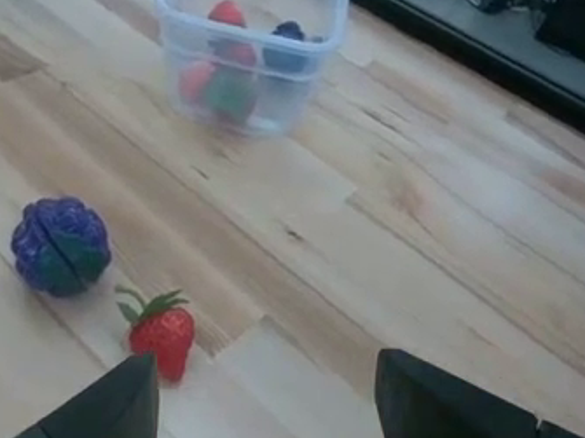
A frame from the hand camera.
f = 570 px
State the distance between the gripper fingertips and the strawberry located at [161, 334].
16 cm
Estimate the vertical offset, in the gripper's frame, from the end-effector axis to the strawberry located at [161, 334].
down 7 cm
